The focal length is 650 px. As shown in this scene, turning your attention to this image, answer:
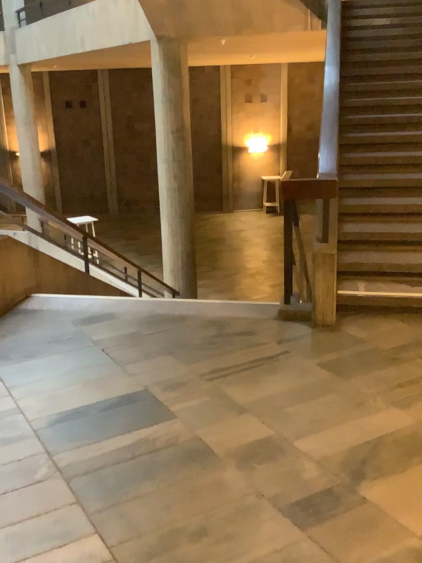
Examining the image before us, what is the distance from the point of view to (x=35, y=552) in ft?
7.03

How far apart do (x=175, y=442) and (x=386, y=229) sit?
2812 mm

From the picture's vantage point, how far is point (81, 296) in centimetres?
481

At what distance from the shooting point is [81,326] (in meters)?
4.18

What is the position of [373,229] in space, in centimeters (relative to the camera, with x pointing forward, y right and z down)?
(496, 125, -40)

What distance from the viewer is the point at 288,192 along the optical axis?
12.8 ft

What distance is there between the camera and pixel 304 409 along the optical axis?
306 centimetres

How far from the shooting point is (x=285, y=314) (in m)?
4.37

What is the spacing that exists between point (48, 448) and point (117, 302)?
1.97 m

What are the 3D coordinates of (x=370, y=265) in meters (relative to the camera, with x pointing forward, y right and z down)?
(4.66, 1.15, -0.11)

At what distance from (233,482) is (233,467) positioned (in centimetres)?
11

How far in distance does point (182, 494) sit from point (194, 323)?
187 cm

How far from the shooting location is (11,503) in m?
2.40

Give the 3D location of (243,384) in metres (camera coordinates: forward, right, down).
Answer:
(3.33, 0.16, 0.53)

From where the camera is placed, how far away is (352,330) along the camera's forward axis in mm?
4005

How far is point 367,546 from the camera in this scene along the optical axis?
2142mm
